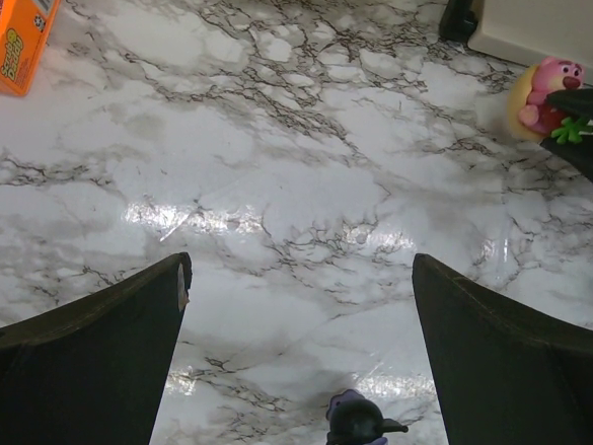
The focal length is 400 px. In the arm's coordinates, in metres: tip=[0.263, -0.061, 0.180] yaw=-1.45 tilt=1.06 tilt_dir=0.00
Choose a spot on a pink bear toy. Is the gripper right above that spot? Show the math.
Pink bear toy: pixel (556, 73)
Going straight down, the gripper lands at: (266, 274)
Gap right in the image ≈ 0.202 m
Gap up in the image ≈ 0.143 m
Image right, in the arm's axes = (cos(yaw), sin(yaw)) = (cos(-1.45), sin(-1.45)) = (0.121, -0.993)
Image up, in the arm's axes = (-sin(yaw), cos(yaw)) = (0.993, 0.121)
Move = gap right * image right + gap up * image up = 0.202 * (0.121, -0.993) + 0.143 * (0.993, 0.121) = (0.166, -0.183) m
New position = tip + move = (0.263, -0.061) + (0.166, -0.183) = (0.429, -0.244) m
Length of the move = sqrt(0.166^2 + (-0.183)^2) = 0.247 m
Lined up (within 0.02 m)? 0.247 >= 0.02, so no
